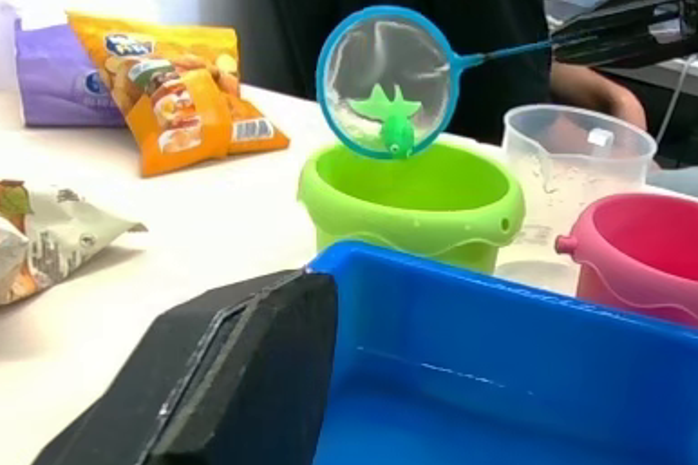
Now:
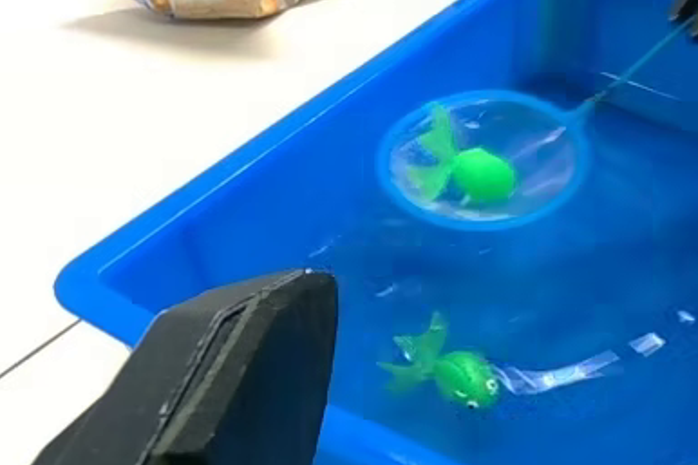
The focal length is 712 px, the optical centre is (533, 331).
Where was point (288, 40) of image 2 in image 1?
[49, 328]
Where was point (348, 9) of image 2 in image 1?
[132, 280]
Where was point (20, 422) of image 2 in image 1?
out of view
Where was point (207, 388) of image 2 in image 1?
on the gripper
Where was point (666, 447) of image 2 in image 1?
out of view
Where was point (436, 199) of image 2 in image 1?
out of view
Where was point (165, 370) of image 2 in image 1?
on the gripper
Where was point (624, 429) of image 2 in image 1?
out of view
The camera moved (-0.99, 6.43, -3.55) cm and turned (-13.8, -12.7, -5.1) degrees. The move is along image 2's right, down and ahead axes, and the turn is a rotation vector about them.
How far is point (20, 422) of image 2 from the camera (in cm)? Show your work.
Match in image 1: out of view, so can't triangulate
Depth by eye ≈ 22.3 cm
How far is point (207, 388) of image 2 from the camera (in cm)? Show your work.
Match in image 1: it moves with the camera, so can't triangulate
Depth by eye ≈ 6.2 cm
